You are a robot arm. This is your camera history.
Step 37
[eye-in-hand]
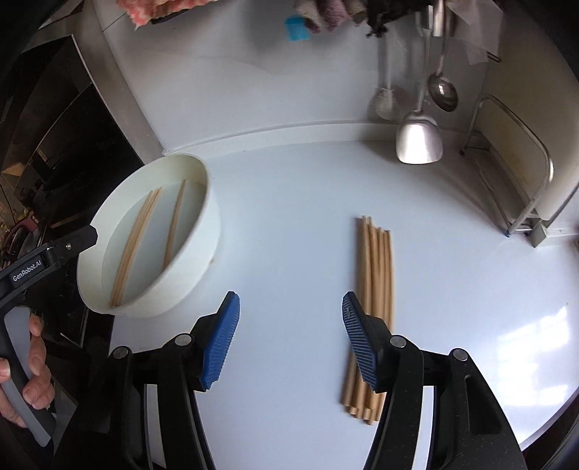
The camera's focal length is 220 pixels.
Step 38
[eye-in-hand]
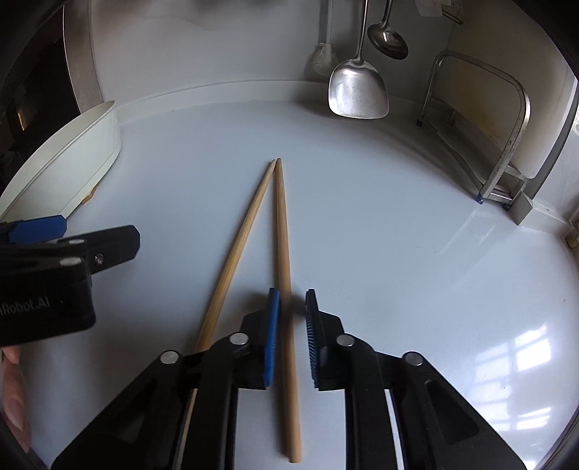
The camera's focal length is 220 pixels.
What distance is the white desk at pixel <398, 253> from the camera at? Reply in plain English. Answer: The camera sees the white desk at pixel <398, 253> at a depth of 15.2 cm.
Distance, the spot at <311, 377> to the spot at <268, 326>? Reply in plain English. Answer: The distance of the spot at <311, 377> from the spot at <268, 326> is about 4.6 cm.
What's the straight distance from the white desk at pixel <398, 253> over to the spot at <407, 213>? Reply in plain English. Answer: A straight line from the white desk at pixel <398, 253> to the spot at <407, 213> would be 4.9 cm long.
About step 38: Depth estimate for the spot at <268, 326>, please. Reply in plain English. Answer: Along the camera's viewing axis, the spot at <268, 326> is 8.8 cm out.
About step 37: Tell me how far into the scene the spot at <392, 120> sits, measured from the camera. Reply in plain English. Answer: The distance between the lens and the spot at <392, 120> is 34.7 cm.
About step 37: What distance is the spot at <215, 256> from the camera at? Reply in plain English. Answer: The scene depth at the spot at <215, 256> is 30.5 cm.
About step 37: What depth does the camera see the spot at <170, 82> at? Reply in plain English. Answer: The distance between the lens and the spot at <170, 82> is 28.8 cm.
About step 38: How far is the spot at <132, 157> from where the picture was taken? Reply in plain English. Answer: The spot at <132, 157> appears at a camera distance of 23.3 cm.
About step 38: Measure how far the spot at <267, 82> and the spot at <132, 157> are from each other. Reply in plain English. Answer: The 3D distance between the spot at <267, 82> and the spot at <132, 157> comes to 25.2 cm.
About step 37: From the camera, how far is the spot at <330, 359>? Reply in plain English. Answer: Seen from the camera, the spot at <330, 359> lies at a depth of 21.5 cm.
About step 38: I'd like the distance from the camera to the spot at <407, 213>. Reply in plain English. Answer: The spot at <407, 213> lies at roughly 17.7 cm from the camera.
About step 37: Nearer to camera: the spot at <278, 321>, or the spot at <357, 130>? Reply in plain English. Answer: Out of the spot at <278, 321> and the spot at <357, 130>, closest to the camera is the spot at <278, 321>.
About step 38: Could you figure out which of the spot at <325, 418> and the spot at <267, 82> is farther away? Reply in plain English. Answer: Of the pair the spot at <325, 418> and the spot at <267, 82>, the one farther out is the spot at <267, 82>.
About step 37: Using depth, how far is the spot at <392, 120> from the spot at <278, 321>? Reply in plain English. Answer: distance from the spot at <392, 120> to the spot at <278, 321> is roughly 40.3 cm
